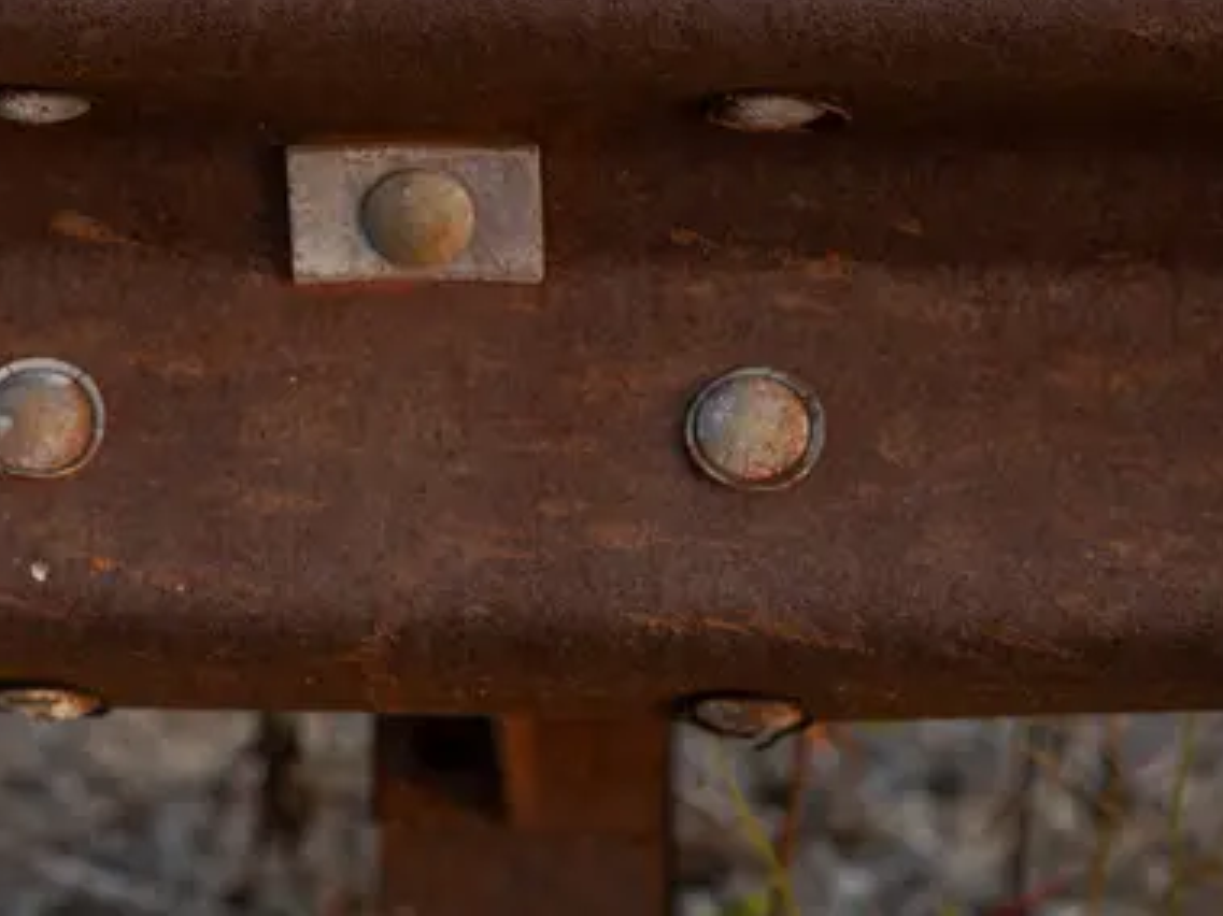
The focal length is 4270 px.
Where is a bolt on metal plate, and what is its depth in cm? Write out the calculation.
Pixel: (414, 214)
Endpoints: (292, 211), (543, 220)
Span in pixels = sqrt((543 - 292)**2 + (220 - 211)**2) = 251 px
Physical span ~ 7.6 cm
Distance from the camera = focal length * physical span / span in pixels = 4270 * 7.6 / 251 = 129.3 cm
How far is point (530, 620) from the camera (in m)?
1.26
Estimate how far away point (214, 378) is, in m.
1.29
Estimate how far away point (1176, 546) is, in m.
1.26
